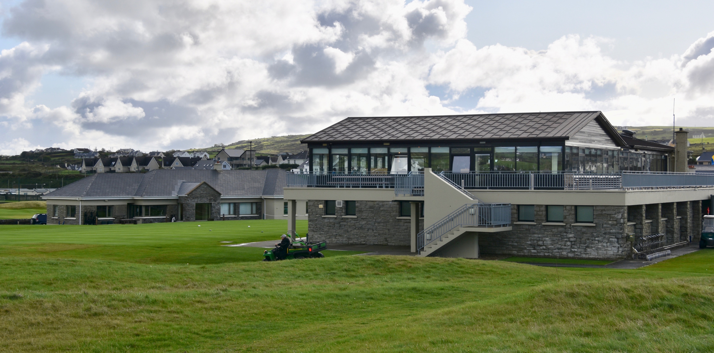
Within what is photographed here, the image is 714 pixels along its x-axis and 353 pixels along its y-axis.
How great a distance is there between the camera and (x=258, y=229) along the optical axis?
48094mm

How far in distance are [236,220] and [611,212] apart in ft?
150

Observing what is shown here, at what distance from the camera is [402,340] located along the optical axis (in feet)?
37.4

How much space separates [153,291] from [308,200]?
1920 centimetres

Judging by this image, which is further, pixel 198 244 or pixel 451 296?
pixel 198 244

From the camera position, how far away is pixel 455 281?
1988cm

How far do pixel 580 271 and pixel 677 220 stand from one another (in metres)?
17.8

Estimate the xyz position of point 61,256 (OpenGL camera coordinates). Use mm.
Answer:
(-12251, -3312, -26594)

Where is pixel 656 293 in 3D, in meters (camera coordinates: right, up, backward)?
(6.37, -2.48, -13.66)

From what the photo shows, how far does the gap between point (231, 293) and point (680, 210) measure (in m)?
31.6

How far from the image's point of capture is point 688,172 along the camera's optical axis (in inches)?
1953

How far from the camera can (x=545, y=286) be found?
1498 centimetres

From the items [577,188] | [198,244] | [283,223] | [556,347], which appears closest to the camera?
[556,347]

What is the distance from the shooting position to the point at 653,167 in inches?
1774

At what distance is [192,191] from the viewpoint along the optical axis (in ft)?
219

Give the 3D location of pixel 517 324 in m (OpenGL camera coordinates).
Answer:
(3.08, -2.84, -12.29)

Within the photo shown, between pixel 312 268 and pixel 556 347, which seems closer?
pixel 556 347

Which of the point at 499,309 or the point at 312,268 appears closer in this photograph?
the point at 499,309

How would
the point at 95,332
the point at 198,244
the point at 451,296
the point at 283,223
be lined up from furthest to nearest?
the point at 283,223
the point at 198,244
the point at 451,296
the point at 95,332

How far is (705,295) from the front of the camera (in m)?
13.5

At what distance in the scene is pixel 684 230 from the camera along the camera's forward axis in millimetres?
37781

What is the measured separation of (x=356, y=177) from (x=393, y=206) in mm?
2600

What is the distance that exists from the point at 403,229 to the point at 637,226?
38.0ft
